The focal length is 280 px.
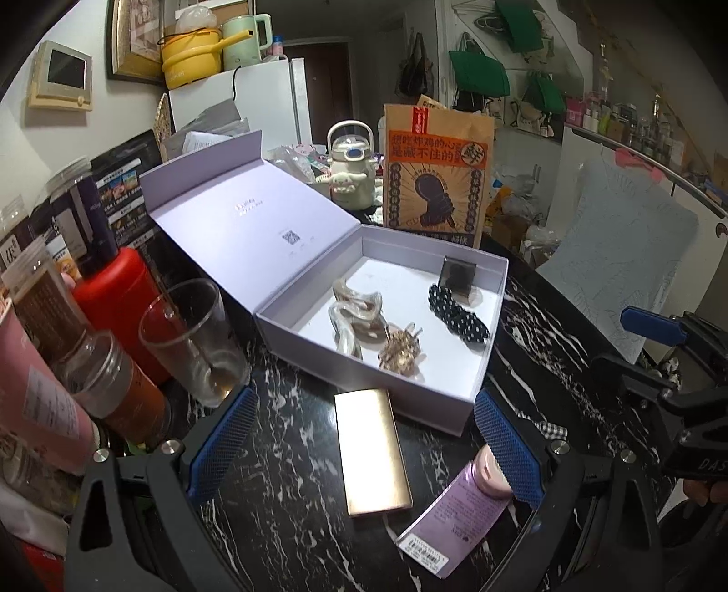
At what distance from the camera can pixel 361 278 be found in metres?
0.39

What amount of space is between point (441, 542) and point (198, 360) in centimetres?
23.4

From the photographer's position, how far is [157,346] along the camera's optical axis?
0.17m

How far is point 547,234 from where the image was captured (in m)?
1.37

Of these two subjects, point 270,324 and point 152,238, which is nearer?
point 270,324

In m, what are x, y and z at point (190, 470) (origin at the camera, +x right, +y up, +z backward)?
(-0.048, -0.045, -0.057)

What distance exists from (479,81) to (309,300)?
191.3cm

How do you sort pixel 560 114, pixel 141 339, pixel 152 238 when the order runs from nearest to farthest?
pixel 141 339 < pixel 152 238 < pixel 560 114

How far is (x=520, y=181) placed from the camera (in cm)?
175.9

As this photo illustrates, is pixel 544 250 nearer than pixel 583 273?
No

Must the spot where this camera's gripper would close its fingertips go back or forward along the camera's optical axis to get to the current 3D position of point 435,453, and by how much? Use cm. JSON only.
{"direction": "forward", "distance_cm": 8.0}

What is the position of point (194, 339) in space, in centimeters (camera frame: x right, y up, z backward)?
(-12.8, -2.4, -18.5)

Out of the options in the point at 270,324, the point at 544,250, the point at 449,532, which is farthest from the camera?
the point at 544,250

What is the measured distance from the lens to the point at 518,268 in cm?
40.5

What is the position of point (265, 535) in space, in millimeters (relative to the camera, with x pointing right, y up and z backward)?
(-78, -181, -157)

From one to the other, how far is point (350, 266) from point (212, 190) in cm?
23.5

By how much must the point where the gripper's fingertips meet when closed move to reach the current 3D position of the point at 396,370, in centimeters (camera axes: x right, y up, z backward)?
(3.3, -2.5, -13.2)

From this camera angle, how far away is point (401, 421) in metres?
0.24

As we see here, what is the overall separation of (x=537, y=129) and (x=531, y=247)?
127.6cm

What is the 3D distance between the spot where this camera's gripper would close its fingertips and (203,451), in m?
0.08

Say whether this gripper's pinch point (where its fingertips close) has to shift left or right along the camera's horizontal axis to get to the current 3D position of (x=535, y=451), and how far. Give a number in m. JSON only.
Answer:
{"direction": "right", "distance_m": 0.052}

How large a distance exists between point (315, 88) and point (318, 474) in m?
4.01

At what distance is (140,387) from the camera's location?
0.20m

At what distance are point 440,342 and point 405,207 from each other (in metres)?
0.20

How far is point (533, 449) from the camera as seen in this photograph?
6.5 centimetres

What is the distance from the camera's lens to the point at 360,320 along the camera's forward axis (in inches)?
11.27

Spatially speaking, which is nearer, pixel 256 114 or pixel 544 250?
pixel 256 114
